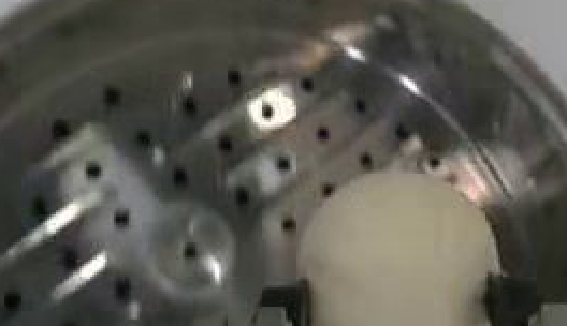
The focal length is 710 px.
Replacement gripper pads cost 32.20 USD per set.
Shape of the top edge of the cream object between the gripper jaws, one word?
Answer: rounded
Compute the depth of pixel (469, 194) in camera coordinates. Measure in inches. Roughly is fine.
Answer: ~13 in.
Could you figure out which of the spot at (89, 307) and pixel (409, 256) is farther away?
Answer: The spot at (89, 307).
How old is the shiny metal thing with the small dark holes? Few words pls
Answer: can't tell from the photo
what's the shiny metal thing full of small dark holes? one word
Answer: colander
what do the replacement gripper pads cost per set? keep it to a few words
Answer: 32.20 USD
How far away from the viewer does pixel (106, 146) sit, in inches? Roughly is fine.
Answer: ~12 in.
